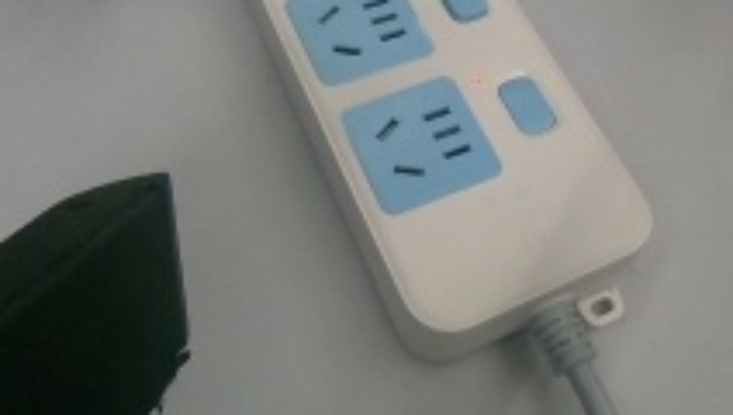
true distance the surface at (544, 12) to the surface at (233, 205)	125 millimeters
nearer item, the surface at (357, 392) vs the surface at (108, 50)	the surface at (357, 392)
camera depth of the surface at (544, 12)	256 millimeters
farther one between the surface at (724, 133) and the surface at (402, 295)	the surface at (724, 133)
the surface at (233, 205) range from camera	225 millimeters
estimated 3D distance, the surface at (724, 133) to the surface at (402, 295)	128 millimeters
